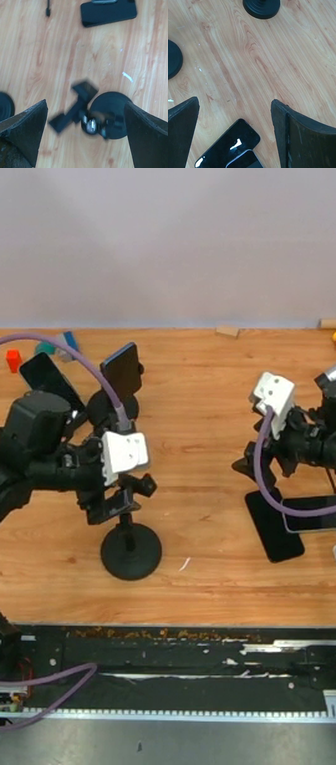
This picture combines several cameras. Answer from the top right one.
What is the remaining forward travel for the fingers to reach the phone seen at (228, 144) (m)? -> 0.028 m along the approach axis.
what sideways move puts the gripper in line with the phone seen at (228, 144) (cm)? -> Best guess: 2.1 cm left.
